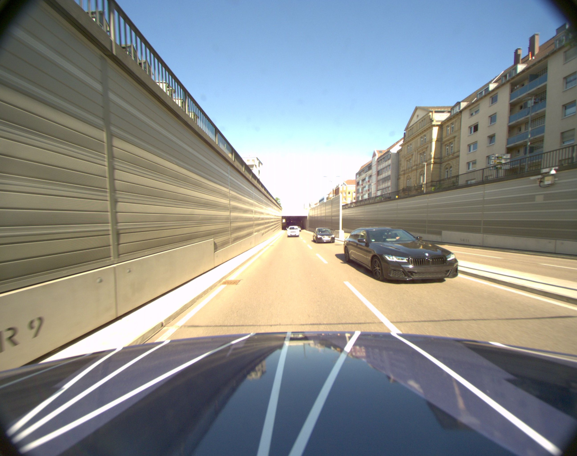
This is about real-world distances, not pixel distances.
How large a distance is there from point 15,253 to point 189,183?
151 inches

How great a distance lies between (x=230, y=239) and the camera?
9124 mm

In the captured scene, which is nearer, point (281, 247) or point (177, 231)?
point (177, 231)

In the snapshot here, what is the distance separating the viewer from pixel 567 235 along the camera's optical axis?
10316 mm

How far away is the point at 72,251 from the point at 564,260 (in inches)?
703

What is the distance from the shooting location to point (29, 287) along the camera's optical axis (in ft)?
7.02

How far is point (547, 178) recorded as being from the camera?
36.4ft

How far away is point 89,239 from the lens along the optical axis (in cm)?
278

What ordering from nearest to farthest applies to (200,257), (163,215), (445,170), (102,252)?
(102,252) → (163,215) → (200,257) → (445,170)

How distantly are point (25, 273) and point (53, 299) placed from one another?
409 mm

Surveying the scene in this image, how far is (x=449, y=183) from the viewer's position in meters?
36.7

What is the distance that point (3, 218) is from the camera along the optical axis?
1.95m

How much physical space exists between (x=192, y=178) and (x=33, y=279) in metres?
4.07

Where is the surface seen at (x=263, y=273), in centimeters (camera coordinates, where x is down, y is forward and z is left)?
(159, 743, 97)

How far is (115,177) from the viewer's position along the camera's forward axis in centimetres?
321

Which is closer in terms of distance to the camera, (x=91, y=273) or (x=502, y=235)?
(x=91, y=273)

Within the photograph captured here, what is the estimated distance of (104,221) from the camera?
3.00 metres

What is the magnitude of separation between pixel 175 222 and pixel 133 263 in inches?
59.2

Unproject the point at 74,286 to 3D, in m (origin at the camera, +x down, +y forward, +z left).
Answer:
(0.72, 2.58, 2.75)

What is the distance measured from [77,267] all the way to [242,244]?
8622 millimetres

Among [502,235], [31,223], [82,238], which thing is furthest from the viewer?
[502,235]

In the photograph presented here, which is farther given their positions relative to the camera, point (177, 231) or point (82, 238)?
point (177, 231)

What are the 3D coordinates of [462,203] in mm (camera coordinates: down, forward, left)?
(-2232, 16669, -14210)
